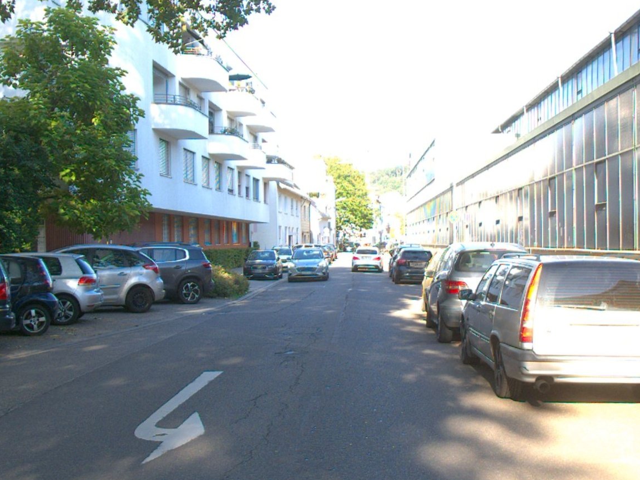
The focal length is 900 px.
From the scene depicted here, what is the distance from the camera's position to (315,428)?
7.22m

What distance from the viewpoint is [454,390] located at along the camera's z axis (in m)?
9.28

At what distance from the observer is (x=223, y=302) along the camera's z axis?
25.9 meters

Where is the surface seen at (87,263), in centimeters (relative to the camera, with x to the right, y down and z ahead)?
(-505, 48, 1956)

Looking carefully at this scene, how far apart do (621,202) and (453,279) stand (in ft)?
19.5

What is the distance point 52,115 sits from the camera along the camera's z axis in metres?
29.9

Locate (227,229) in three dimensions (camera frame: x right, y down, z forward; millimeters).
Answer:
(-6368, -699, 61818)

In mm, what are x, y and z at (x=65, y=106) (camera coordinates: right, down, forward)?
(-8431, -4201, 29834)

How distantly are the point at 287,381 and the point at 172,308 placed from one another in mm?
14216

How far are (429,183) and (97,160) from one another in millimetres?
43135

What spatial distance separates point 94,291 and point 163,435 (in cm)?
1277

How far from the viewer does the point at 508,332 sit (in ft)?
28.8

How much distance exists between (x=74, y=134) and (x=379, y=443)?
24.4 metres

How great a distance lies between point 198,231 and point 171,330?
36.2 meters

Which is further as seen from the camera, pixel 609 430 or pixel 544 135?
pixel 544 135

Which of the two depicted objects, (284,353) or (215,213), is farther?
(215,213)

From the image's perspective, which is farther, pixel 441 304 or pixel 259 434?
pixel 441 304

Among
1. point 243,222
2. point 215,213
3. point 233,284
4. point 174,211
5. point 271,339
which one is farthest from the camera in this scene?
point 243,222

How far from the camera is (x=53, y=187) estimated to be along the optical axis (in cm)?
2929

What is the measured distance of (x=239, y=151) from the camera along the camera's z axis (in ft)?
164

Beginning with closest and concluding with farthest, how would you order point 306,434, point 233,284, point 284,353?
1. point 306,434
2. point 284,353
3. point 233,284

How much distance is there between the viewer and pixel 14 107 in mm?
30963

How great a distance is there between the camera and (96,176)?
1157 inches
